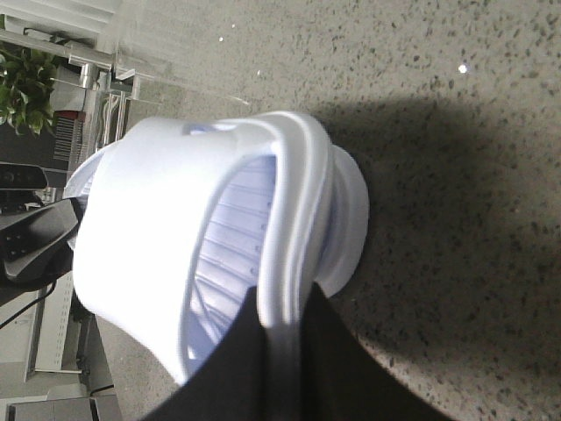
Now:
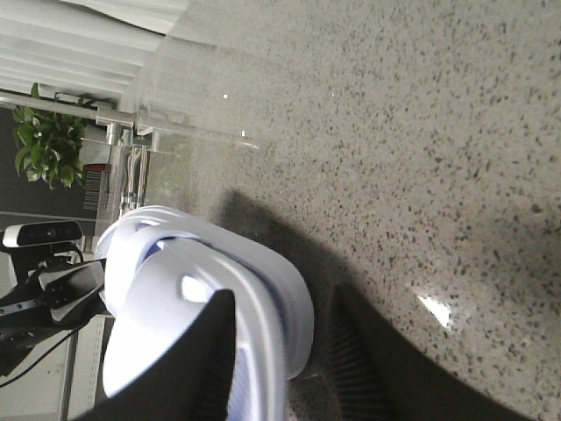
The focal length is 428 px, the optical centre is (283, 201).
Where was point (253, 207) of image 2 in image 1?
hidden
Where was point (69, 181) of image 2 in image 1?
[38, 128]
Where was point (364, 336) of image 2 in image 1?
on the gripper
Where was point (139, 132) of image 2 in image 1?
[118, 76]
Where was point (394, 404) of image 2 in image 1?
on the gripper
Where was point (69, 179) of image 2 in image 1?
[38, 125]
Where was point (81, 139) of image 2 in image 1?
[52, 80]
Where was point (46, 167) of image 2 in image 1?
[11, 111]
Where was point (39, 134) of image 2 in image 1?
[5, 73]
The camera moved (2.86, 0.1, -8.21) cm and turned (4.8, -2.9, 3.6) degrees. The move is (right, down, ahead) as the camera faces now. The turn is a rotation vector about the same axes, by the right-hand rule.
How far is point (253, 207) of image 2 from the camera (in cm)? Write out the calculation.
In image 1: hidden, so can't triangulate
Depth ≈ 36.0 cm
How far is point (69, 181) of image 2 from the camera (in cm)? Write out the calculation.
In image 1: (38, 128)
Lens distortion: small
Without the rotation = (38, 128) rotated by (-4.8, 2.9, -3.6) degrees = (65, 180)
Shift in x = 65 - 69 = -4 px, too small to triangulate
Depth ≈ 158.0 cm
